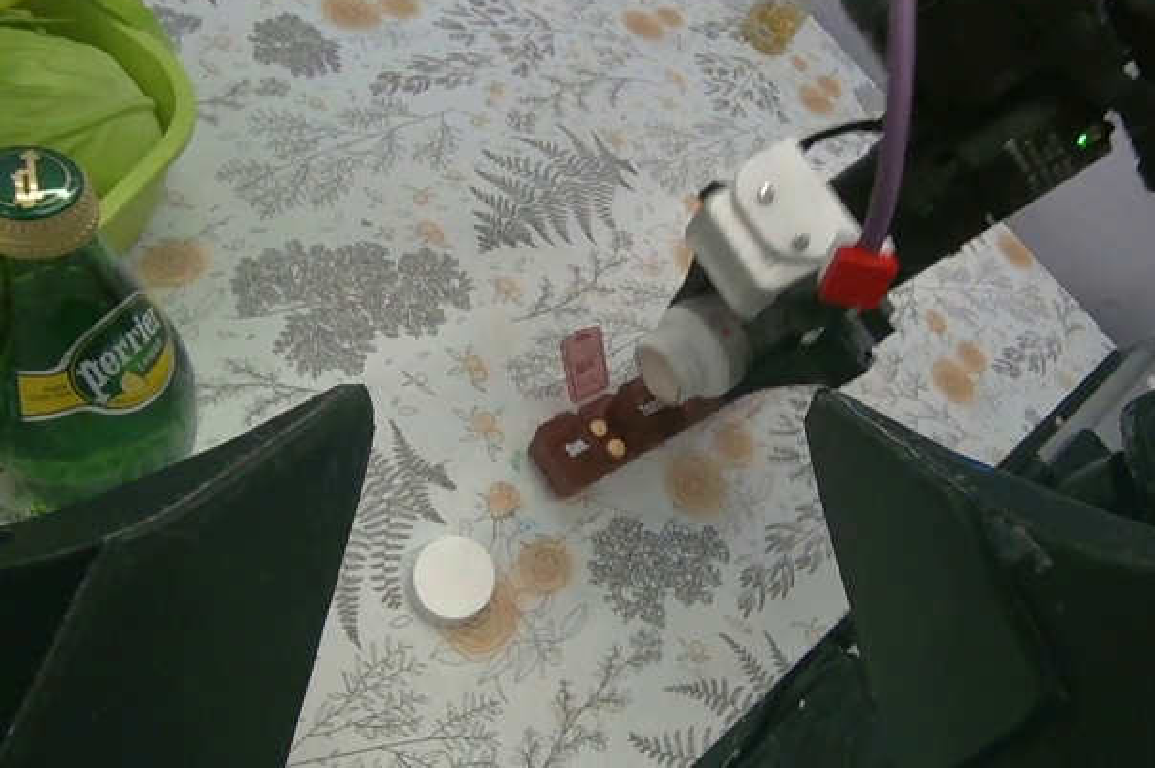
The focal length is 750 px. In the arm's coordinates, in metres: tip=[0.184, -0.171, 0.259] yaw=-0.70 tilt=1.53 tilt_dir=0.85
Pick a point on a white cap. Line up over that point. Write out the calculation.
White cap: pixel (452, 577)
Going straight down, the gripper lands at: (380, 661)
Gap right in the picture ≈ 0.024 m
Gap up in the picture ≈ 0.036 m
Picture right, in the arm's axes = (cos(yaw), sin(yaw)) = (cos(-0.70), sin(-0.70)) = (0.765, -0.644)
Picture up, in the arm's axes = (-sin(yaw), cos(yaw)) = (0.644, 0.765)
Move = gap right · picture right + gap up · picture up = 0.024 · (0.765, -0.644) + 0.036 · (0.644, 0.765) = (0.042, 0.012) m
Goal = tip + move = (0.184, -0.171) + (0.042, 0.012) = (0.226, -0.159) m
Length of the move = √(0.042² + 0.012²) = 0.044 m
Already lined up (within 0.02 m)? 0.044 ≥ 0.02, so no
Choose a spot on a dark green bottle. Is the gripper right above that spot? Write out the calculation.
Dark green bottle: pixel (96, 367)
Going straight down, the gripper lands at: (380, 661)
Gap right in the picture ≈ -0.118 m
Gap up in the picture ≈ 0.050 m
Picture right, in the arm's axes = (cos(yaw), sin(yaw)) = (cos(-0.70), sin(-0.70)) = (0.765, -0.644)
Picture up, in the arm's axes = (-sin(yaw), cos(yaw)) = (0.644, 0.765)
Move = gap right · picture right + gap up · picture up = -0.118 · (0.765, -0.644) + 0.050 · (0.644, 0.765) = (-0.058, 0.114) m
Goal = tip + move = (0.184, -0.171) + (-0.058, 0.114) = (0.126, -0.057) m
Length of the move = √((-0.058)² + 0.114²) = 0.128 m
Lined up (within 0.02 m)? 0.128 ≥ 0.02, so no
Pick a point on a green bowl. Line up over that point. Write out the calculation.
Green bowl: pixel (142, 56)
Going straight down, the gripper lands at: (380, 661)
Gap right in the picture ≈ -0.171 m
Gap up in the picture ≈ 0.240 m
Picture right, in the arm's axes = (cos(yaw), sin(yaw)) = (cos(-0.70), sin(-0.70)) = (0.765, -0.644)
Picture up, in the arm's axes = (-sin(yaw), cos(yaw)) = (0.644, 0.765)
Move = gap right · picture right + gap up · picture up = -0.171 · (0.765, -0.644) + 0.240 · (0.644, 0.765) = (0.024, 0.294) m
Goal = tip + move = (0.184, -0.171) + (0.024, 0.294) = (0.208, 0.123) m
Length of the move = √(0.024² + 0.294²) = 0.295 m
Already lined up (within 0.02 m)? 0.295 ≥ 0.02, so no
